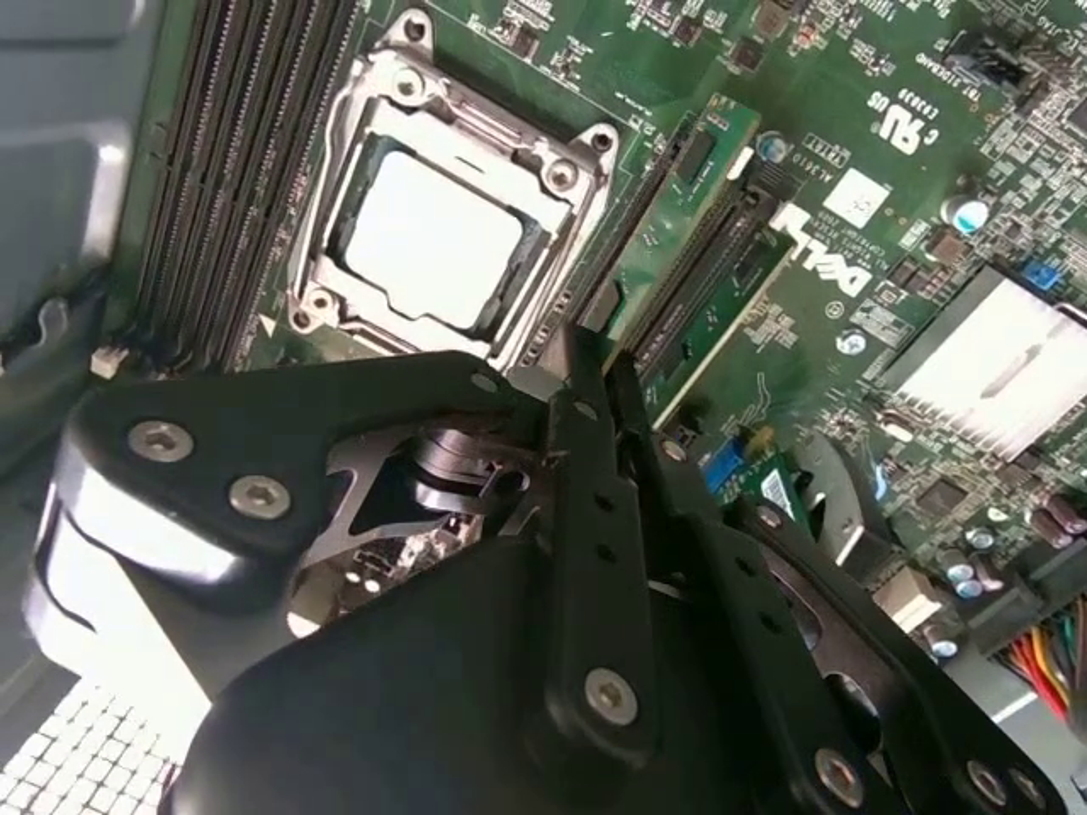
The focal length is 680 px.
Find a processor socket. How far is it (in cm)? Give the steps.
Location: (454, 216)
Edge pixels: (324, 161), (592, 234)
Size in pixels = sqrt((592 - 324)**2 + (234 - 161)**2) = 278 px
True size ~ 7.9 cm
Distance from the camera = focal length * true size / size in pixels = 680 * 7.9 / 278 = 19.3 cm
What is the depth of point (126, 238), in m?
0.213
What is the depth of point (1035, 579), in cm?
21.7
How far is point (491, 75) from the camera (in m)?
0.177
